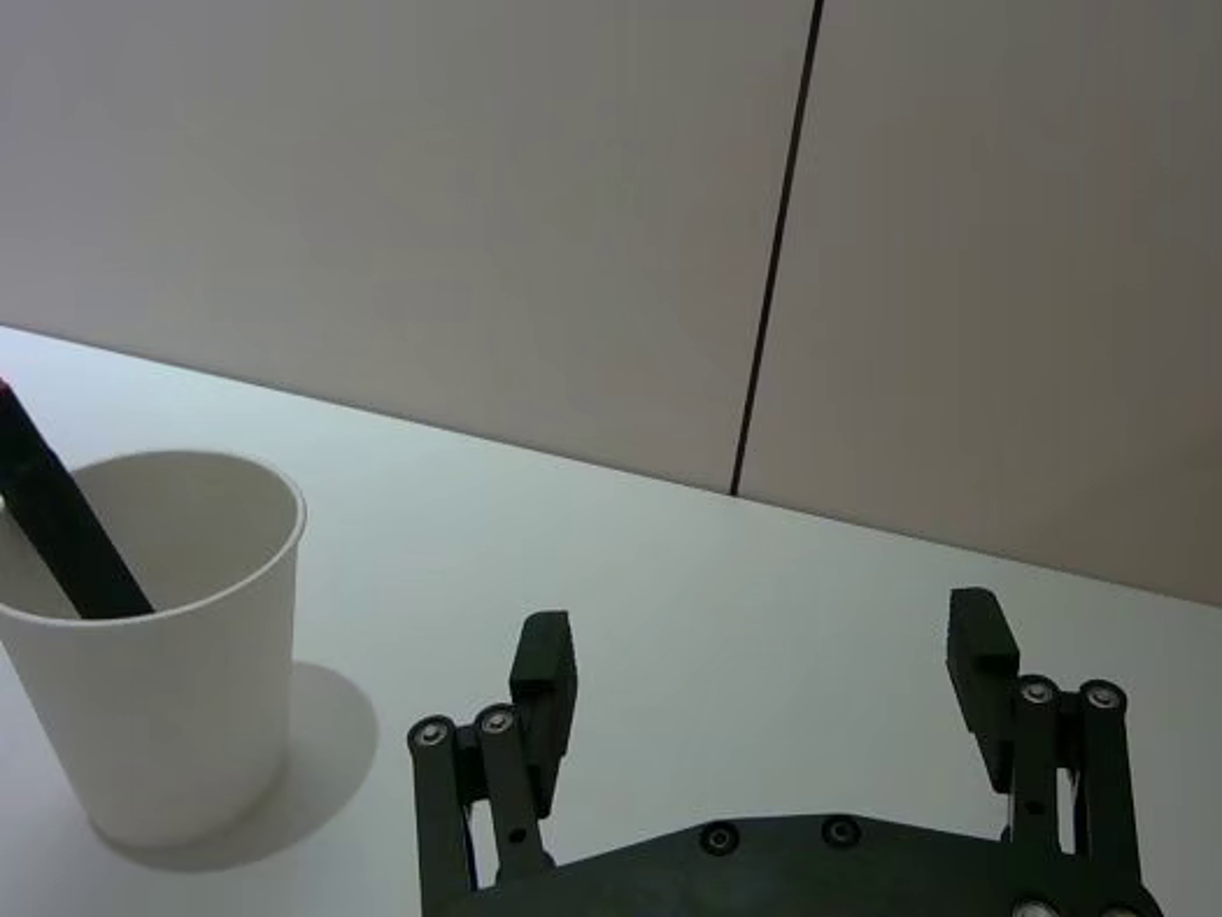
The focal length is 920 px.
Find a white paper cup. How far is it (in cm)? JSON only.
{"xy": [164, 708], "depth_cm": 26.8}
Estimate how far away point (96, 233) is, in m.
0.537
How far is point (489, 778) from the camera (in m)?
0.143
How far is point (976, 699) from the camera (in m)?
0.158
